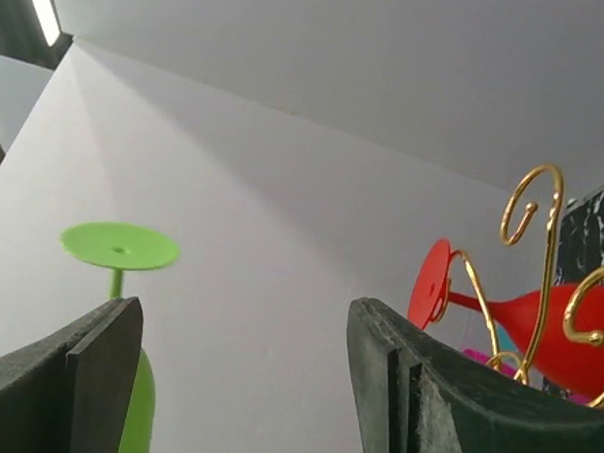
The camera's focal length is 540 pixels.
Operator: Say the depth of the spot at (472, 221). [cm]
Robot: 95.8 centimetres
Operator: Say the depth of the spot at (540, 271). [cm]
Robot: 94.2 centimetres
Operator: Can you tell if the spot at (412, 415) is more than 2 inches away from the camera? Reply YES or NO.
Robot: YES
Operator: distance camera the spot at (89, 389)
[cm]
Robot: 10.3 centimetres
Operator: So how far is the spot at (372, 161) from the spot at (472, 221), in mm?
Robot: 205 millimetres
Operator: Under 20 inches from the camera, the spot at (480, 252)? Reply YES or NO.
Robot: NO
